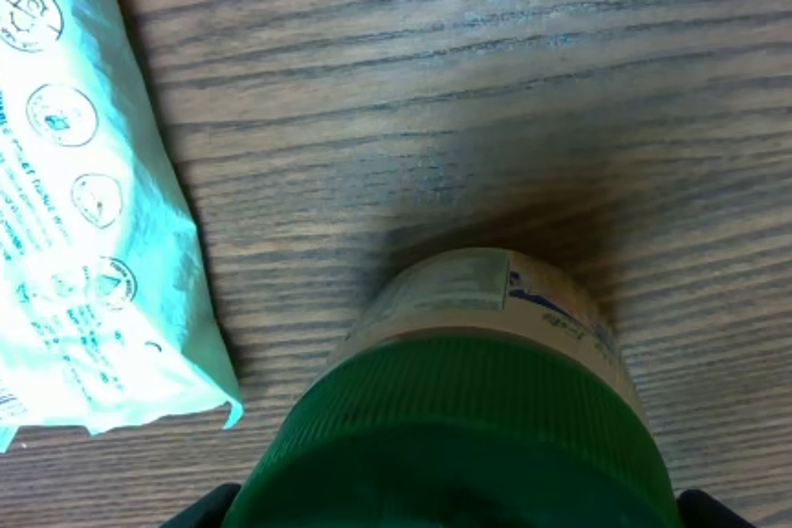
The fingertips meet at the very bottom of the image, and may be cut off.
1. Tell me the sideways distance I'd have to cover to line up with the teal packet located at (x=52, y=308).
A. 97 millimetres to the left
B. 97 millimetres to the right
A
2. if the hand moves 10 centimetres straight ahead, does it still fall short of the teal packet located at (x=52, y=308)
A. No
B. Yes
A
